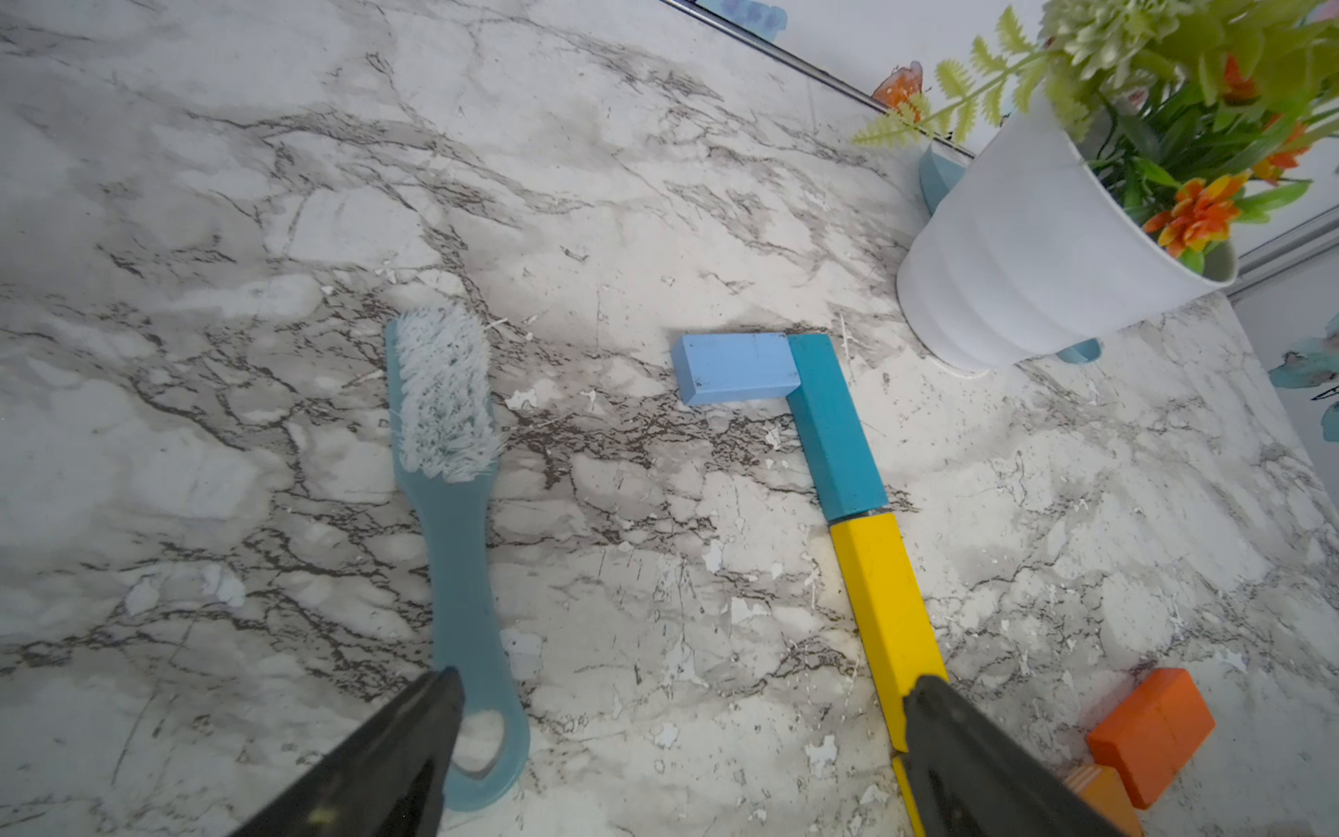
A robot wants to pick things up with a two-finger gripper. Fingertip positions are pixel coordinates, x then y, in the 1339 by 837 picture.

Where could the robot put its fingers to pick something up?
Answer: [[330, 457], [543, 421]]

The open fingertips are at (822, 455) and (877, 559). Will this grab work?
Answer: No

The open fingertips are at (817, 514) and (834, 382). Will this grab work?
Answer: No

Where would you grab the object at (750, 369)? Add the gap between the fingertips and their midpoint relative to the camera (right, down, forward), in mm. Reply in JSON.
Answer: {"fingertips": [[766, 448], [879, 439]], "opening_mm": 74, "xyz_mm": [78, 9, 243]}

